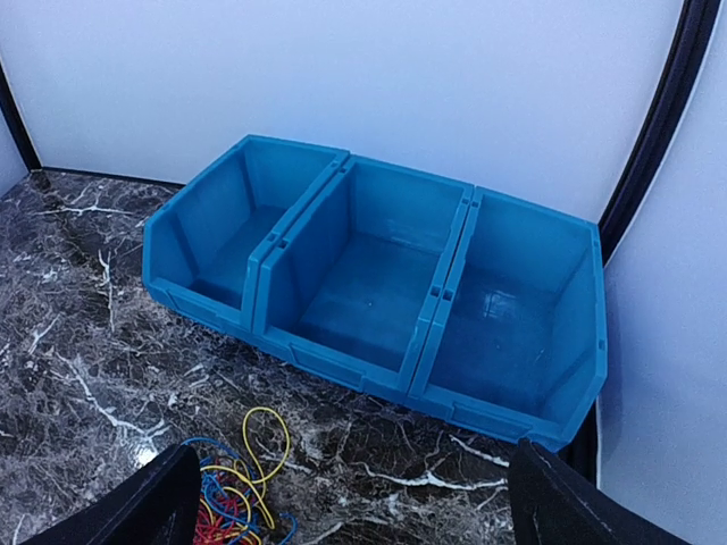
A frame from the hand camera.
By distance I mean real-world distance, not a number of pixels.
the spot at 78,455 distance from the spot at 425,281 = 44.1cm
the spot at 356,175 → the spot at 347,327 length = 18.0cm
camera range to the spot at 425,281 = 46.5cm
distance between the spot at 187,517 and the spot at 375,185 = 41.7cm
sensor-to-spot at 78,455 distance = 30.1cm
